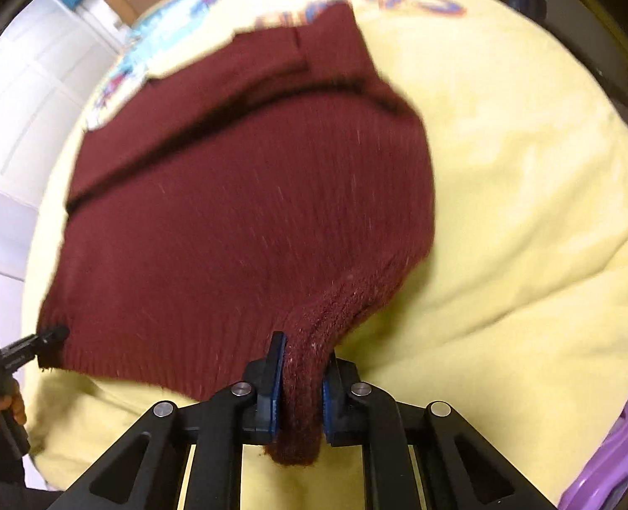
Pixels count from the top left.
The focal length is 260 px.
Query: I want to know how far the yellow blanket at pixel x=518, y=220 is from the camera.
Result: 12.7 cm.
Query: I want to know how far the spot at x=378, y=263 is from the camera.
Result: 12.6 cm.
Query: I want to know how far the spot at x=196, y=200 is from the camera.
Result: 19.1 cm.
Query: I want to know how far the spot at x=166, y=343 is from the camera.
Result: 16.5 cm.
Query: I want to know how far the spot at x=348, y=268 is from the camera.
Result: 14.1 cm.
